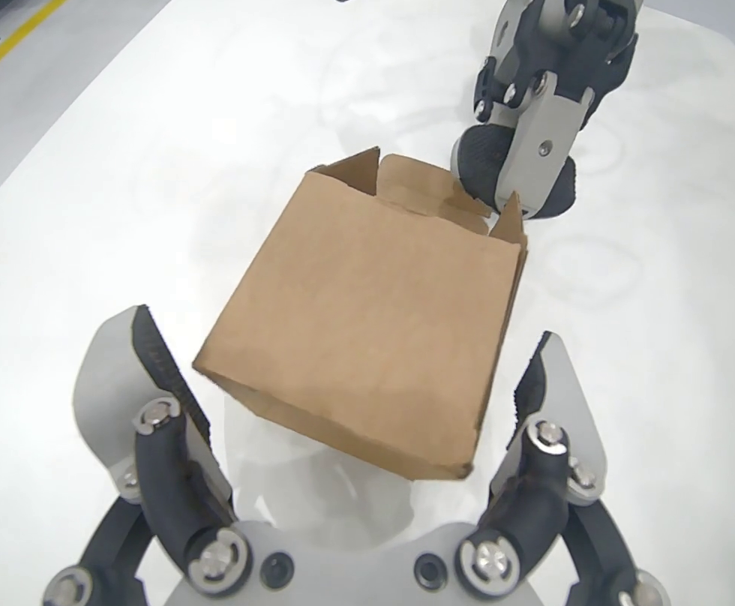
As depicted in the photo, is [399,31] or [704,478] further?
[399,31]

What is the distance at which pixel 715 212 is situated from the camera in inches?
9.99

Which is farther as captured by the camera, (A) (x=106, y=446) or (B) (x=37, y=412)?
(B) (x=37, y=412)

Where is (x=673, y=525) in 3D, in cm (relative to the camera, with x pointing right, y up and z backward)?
(14.3, -10.3, -15.6)

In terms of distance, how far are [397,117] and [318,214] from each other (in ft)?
0.558

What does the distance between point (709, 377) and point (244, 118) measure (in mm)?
339

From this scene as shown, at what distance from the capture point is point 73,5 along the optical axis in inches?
58.95

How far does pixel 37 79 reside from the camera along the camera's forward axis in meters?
1.244

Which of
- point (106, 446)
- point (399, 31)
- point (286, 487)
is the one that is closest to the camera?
point (106, 446)

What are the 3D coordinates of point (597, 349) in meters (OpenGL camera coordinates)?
(0.127, -0.025, -0.196)

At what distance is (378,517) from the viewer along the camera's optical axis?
150 mm

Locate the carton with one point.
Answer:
(364, 320)

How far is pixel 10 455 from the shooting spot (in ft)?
0.486

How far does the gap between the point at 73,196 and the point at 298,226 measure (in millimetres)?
183

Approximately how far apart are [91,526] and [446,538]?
161 mm

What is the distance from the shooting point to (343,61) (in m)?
0.300

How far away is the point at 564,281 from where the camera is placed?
0.215 m

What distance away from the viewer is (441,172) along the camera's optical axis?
8.93 inches
